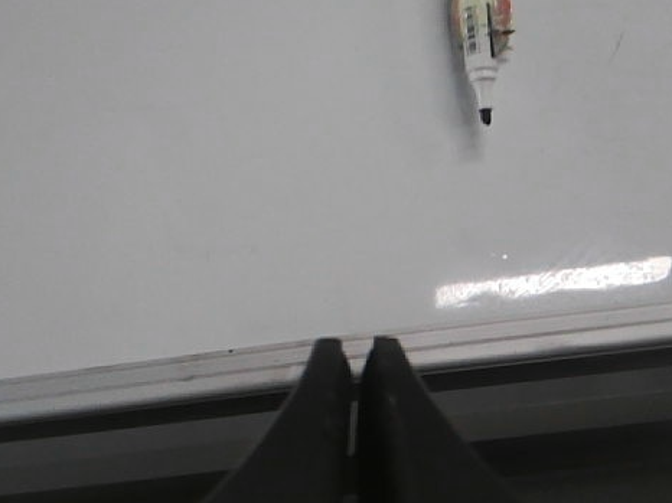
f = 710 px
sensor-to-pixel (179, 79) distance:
35.2 centimeters.
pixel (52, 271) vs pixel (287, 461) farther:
Pixel (52, 271).
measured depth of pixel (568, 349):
31.9 centimeters.
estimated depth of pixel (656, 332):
31.8 centimeters.
